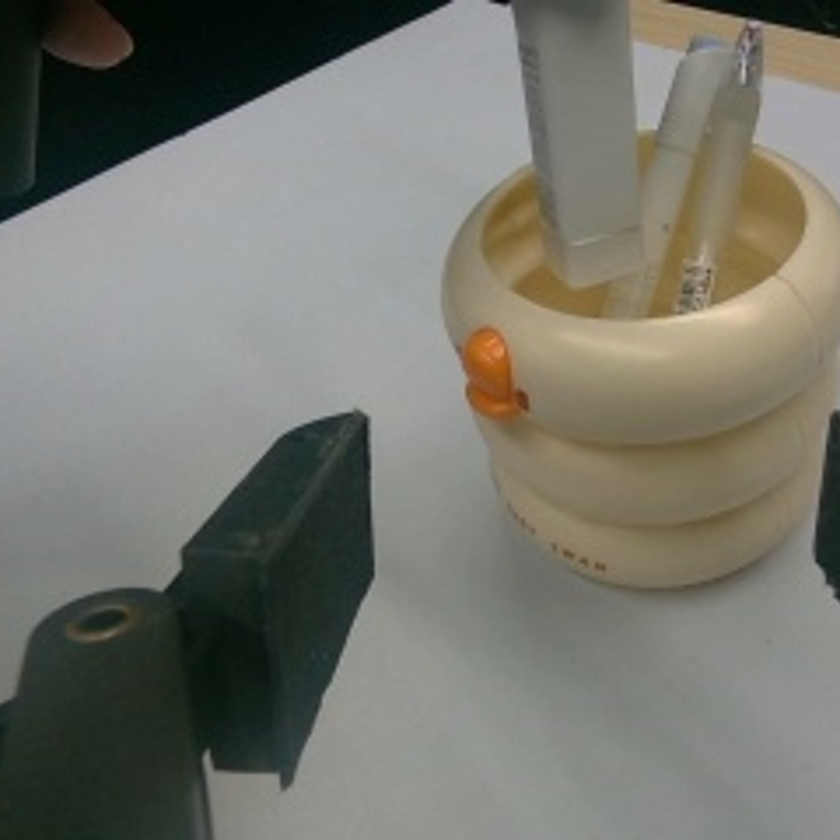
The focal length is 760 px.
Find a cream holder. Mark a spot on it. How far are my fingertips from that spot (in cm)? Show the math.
Where the fingertips would meet: pixel (587, 477), depth ~ 11.2 cm
Cream holder: pixel (656, 414), depth ~ 16.1 cm
Ahead = object depth - fingertip depth = 16.1 - 11.2 = 4.9 cm
Right of the fingertips ~ 1.8 cm
Down from the fingertips ~ -1.0 cm
Straight-line distance = sqrt(ahead**2 + right**2 + down**2) = sqrt(4.9**2 + 1.8**2 + (-1.0)**2) = 5.3 cm
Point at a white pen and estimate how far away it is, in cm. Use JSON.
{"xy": [736, 103], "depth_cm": 18.4}
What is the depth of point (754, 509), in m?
0.198
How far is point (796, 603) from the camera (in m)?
0.212
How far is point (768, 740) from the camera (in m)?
0.189
